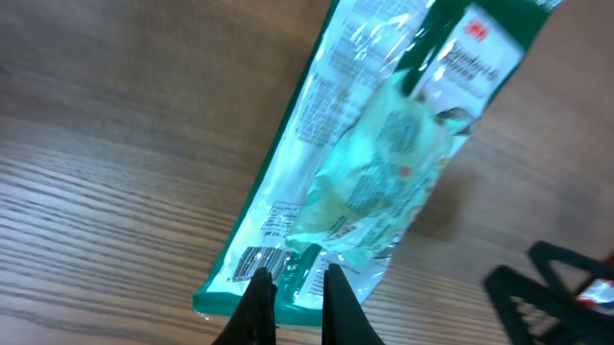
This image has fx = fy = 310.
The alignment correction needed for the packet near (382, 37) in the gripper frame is 4.4 centimeters to the right and 6.3 centimeters up.
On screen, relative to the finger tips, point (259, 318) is lower.
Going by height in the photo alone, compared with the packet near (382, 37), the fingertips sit lower.
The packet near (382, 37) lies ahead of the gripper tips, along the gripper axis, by 12.7 centimeters.
